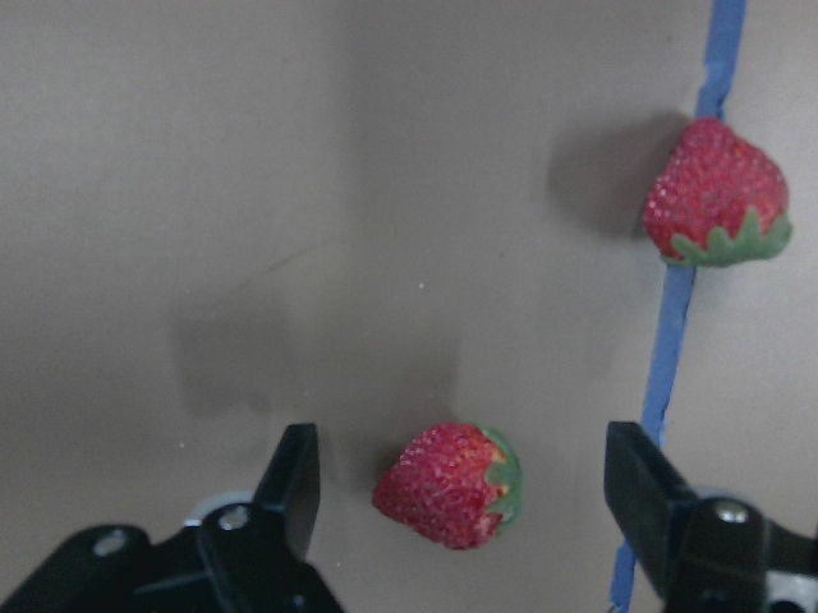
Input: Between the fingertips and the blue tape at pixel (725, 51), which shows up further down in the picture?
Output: The fingertips
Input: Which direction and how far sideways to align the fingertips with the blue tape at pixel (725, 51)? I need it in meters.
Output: Right 0.064 meters
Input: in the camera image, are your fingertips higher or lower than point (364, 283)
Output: Lower
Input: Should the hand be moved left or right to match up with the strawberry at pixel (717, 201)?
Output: Right
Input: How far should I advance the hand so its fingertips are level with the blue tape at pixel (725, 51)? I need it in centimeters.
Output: Roughly 1.0 centimeters
